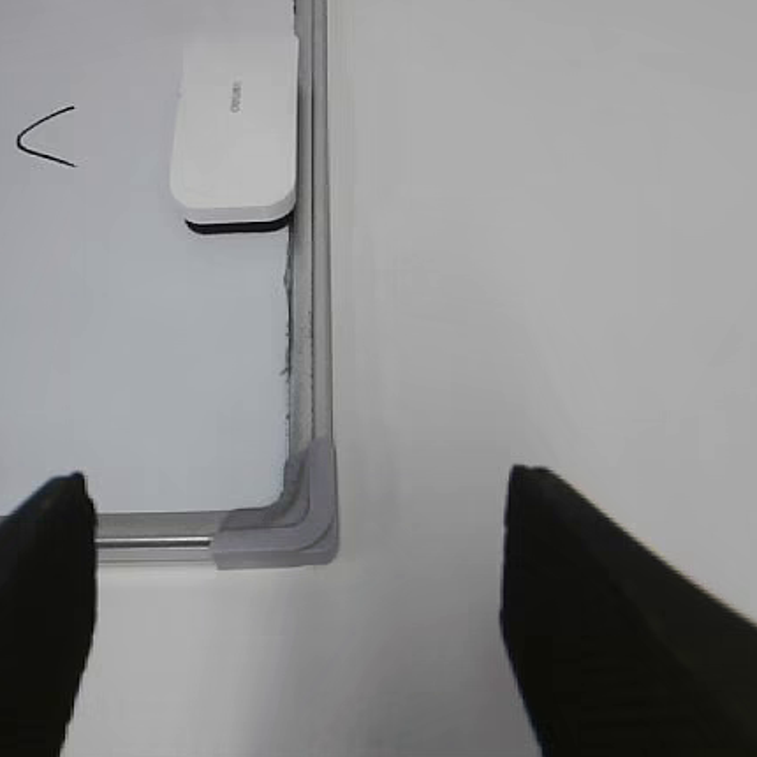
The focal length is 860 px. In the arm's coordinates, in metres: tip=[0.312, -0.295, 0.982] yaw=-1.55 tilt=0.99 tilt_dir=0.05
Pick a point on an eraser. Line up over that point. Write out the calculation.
Eraser: at (236, 127)
Spot straight below the gripper: (313, 733)
Gap right in the image ≈ -0.030 m
Gap up in the image ≈ 0.276 m
Image right, in the arm's axes = (cos(yaw), sin(yaw)) = (cos(-1.55), sin(-1.55)) = (0.021, -1.000)
Image up, in the arm's axes = (-sin(yaw), cos(yaw)) = (1.000, 0.021)
Move = gap right × image right + gap up × image up = -0.030 × (0.021, -1.000) + 0.276 × (1.000, 0.021) = (0.275, 0.036) m
Goal = tip + move = (0.312, -0.295) + (0.275, 0.036) = (0.587, -0.259) m
Distance to move = √(0.275² + 0.036²) = 0.277 m
Lined up before moving (within 0.02 m)? 0.277 ≥ 0.02, so no
